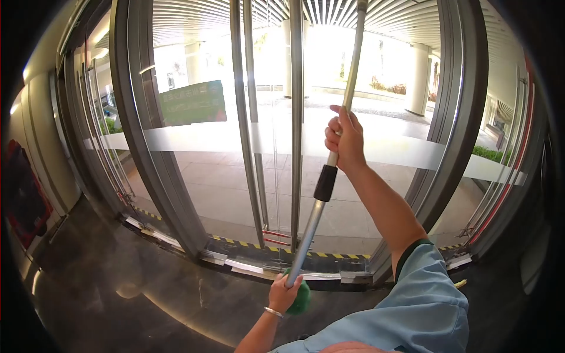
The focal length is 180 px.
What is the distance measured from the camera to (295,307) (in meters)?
0.459

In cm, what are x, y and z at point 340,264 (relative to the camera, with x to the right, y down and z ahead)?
(57.8, 81.5, 152.2)

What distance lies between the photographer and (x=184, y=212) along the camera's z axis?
1341mm

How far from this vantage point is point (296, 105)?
0.583 metres

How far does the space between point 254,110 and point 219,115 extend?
15.1 cm

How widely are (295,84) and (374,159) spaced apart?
45.8 centimetres

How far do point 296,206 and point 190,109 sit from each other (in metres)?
0.676

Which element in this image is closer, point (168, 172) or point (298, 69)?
point (298, 69)

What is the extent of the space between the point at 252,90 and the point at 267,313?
2.630 feet

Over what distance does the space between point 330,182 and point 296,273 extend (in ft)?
0.831

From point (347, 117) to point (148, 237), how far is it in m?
2.544

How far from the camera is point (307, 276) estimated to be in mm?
1421

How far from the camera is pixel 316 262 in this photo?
1.549 meters

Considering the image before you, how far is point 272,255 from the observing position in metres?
1.668

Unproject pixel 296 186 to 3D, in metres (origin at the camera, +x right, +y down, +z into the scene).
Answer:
(0.072, 0.032, 0.787)

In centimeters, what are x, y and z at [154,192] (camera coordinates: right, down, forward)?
(-86.8, 8.9, 103.5)

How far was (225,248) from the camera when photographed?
1.715 m

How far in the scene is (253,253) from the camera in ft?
5.445

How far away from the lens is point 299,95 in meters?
0.561
